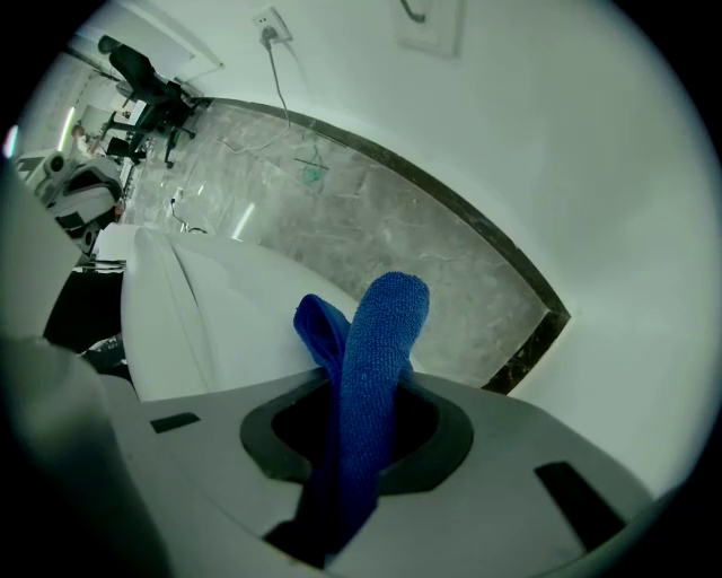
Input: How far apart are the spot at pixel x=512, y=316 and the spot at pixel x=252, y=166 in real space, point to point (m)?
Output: 1.135m
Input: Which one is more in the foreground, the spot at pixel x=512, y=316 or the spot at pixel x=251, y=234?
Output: the spot at pixel x=512, y=316
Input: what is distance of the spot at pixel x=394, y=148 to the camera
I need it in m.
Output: 0.357m
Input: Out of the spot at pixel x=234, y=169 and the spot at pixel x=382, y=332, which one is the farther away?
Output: the spot at pixel x=234, y=169
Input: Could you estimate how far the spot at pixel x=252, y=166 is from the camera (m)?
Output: 0.581m
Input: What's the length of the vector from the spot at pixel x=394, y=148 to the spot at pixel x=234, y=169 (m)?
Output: 0.765m
